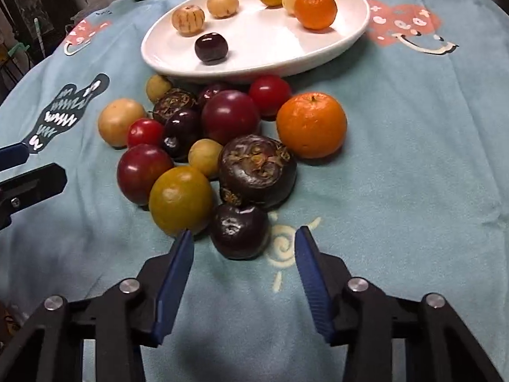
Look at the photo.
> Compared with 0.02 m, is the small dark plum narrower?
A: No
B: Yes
A
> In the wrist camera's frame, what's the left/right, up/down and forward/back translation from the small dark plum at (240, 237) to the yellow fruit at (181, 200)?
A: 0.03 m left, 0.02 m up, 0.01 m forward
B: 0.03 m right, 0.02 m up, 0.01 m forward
A
